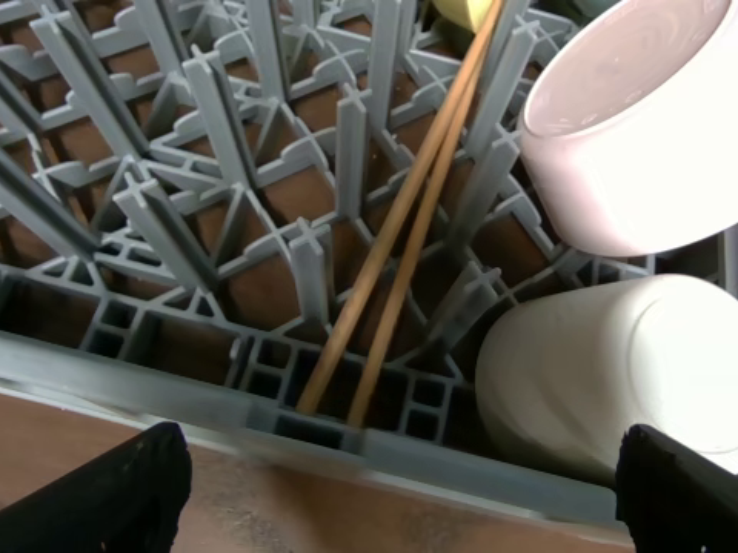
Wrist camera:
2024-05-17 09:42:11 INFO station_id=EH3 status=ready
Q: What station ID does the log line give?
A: The station ID is EH3.
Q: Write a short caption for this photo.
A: Two thin wooden sticks and some white cups sit in a grey plastic dish rack.
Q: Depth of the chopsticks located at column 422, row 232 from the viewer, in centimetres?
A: 21.7 centimeters
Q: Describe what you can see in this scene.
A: A grey plastic rack with upright prongs stands on a brown surface, holding two long wooden sticks and a couple of white, rounded cups or bowls. Part of something yellow shows at the top edge. Dark gripper fingers are visible in the bottom corners.
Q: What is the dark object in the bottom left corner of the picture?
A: It is a black finger of the gripper.
